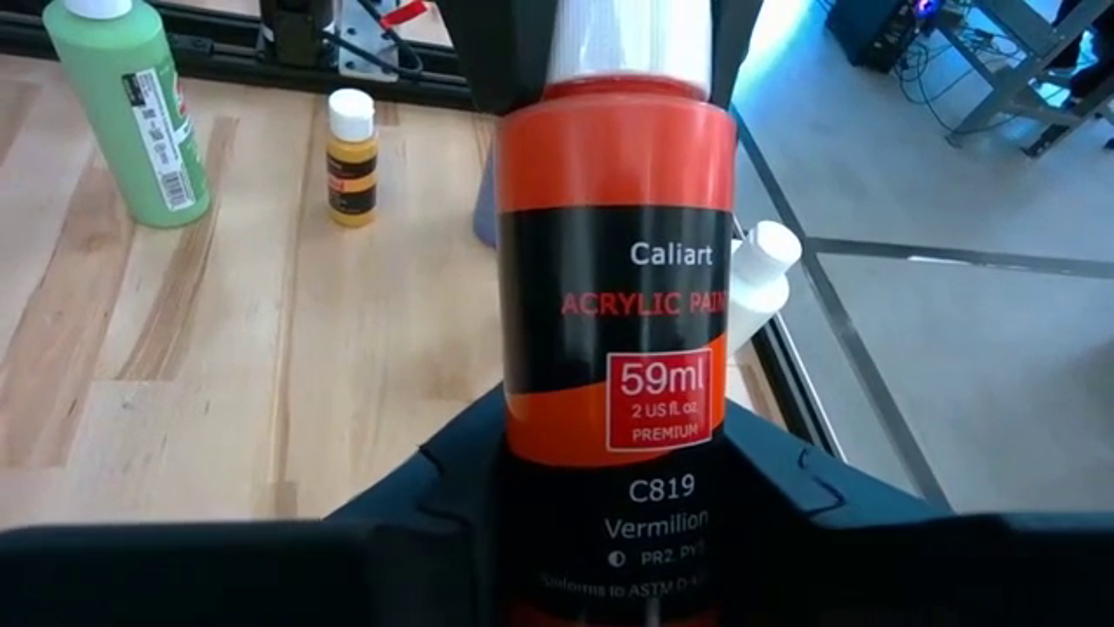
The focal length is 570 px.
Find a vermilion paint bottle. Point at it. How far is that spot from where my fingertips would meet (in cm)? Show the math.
Where the fingertips would meet: at (609, 405), depth ≈ 10.9 cm
Vermilion paint bottle: at (617, 150), depth ≈ 6.5 cm
Forward = object depth - fingertip depth = 6.5 - 10.9 = -4.4 cm
Right of the fingertips ≈ -0.3 cm
Down from the fingertips ≈ -3.7 cm
Straight-line distance = √(forward² + right² + down²) = √((-4.4)² + (-0.3)² + (-3.7)²) = 5.8 cm
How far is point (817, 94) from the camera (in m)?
2.674
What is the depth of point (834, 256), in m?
1.982
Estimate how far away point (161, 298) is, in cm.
35.1
